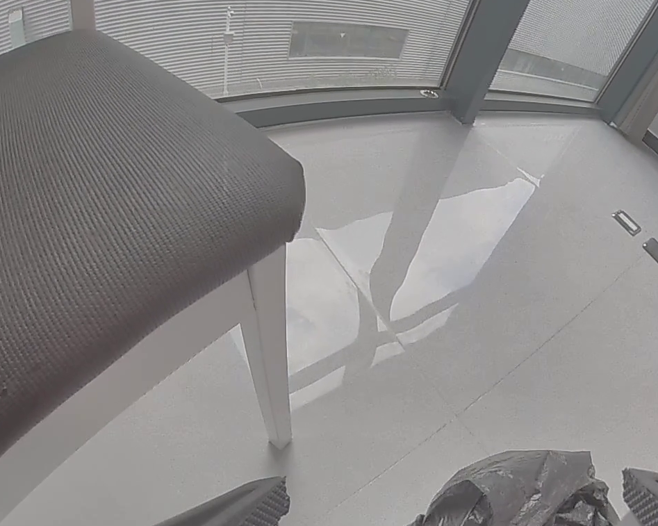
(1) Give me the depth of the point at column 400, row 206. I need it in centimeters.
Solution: around 87.9 cm
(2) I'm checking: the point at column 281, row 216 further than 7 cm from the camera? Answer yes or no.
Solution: yes
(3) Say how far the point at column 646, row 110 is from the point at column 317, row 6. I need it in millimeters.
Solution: around 2105 mm
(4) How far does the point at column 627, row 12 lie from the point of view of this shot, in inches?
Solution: around 50.5 in
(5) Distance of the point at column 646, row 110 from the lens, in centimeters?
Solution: around 159.8 cm
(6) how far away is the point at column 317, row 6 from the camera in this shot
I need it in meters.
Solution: around 0.887 m
